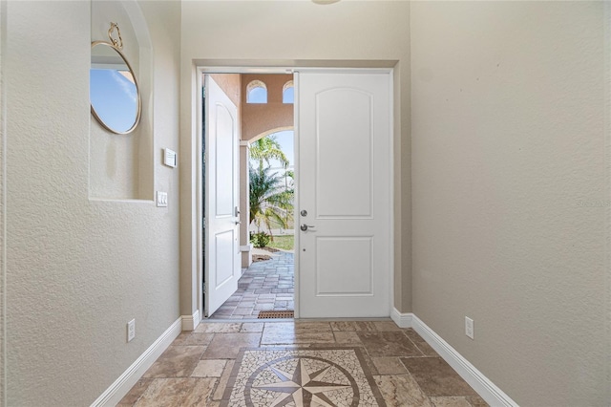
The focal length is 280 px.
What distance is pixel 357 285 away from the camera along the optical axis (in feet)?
8.76

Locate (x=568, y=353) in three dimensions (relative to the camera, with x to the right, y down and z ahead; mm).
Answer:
(1036, 588, 1121)

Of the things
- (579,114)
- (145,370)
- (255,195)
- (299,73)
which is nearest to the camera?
(579,114)

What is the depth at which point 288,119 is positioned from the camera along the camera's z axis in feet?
20.9

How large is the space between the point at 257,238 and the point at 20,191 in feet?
20.7

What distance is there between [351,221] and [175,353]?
1.76 meters

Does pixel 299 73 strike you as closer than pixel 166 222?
No

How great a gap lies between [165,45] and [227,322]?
7.73 ft

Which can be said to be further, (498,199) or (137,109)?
(137,109)

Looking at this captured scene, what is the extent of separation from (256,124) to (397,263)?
185 inches

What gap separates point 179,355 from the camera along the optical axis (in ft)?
6.63

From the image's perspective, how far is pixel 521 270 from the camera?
1.33 meters

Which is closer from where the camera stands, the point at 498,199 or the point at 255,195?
the point at 498,199

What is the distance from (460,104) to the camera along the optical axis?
1794 millimetres

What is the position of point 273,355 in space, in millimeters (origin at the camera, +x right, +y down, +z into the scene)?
(-226, 1078, 2016)

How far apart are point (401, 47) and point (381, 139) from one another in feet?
2.70

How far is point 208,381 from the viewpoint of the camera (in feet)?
5.67

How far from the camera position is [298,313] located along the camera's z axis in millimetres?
2652

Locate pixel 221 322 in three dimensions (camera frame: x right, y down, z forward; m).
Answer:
(-0.76, 1.08, 2.58)

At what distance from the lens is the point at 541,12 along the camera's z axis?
1.23m

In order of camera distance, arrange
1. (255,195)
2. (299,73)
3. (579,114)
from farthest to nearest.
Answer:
(255,195), (299,73), (579,114)

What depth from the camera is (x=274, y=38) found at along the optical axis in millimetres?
2521

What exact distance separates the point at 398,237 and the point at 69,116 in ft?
7.81
